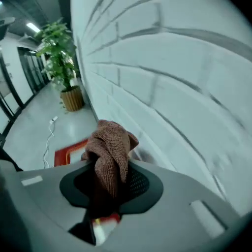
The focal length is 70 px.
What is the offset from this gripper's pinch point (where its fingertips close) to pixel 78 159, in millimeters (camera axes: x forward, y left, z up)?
(31, 78, -25)

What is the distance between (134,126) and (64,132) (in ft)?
3.358

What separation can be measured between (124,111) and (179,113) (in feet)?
0.520

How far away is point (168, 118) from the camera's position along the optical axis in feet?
0.366

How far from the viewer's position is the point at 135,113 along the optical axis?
0.184m

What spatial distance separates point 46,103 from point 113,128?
93.18 inches

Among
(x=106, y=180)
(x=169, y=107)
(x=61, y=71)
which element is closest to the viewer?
(x=106, y=180)

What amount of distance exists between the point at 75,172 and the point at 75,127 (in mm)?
1025

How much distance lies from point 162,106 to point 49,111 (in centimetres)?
186.3

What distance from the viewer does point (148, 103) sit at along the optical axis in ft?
0.450

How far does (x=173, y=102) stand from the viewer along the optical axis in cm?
9.7

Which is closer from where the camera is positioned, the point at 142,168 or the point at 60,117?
the point at 142,168

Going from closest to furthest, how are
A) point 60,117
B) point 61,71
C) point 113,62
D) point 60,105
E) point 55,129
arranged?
point 113,62, point 61,71, point 55,129, point 60,117, point 60,105

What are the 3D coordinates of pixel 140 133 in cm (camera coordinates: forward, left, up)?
(19.1, -3.7, -1.8)

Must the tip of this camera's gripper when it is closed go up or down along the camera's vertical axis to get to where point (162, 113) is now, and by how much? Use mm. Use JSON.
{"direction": "up", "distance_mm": 71}

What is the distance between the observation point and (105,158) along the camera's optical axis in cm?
8.3

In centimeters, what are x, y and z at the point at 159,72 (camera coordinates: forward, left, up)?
(9.6, -5.3, 7.9)

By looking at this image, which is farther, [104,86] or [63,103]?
[63,103]

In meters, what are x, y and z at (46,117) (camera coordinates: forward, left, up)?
(0.922, 1.490, 0.159)

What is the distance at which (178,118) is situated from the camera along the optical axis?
0.097 meters

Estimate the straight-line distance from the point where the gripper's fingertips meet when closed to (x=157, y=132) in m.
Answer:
0.099

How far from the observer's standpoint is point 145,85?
0.126 m

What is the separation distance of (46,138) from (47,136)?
0.054 m

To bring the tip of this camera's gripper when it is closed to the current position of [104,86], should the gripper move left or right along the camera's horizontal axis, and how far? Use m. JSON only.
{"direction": "left", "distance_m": 0.073}

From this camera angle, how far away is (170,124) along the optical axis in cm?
11.1

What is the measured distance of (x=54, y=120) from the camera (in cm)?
90.1

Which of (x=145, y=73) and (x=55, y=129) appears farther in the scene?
(x=55, y=129)
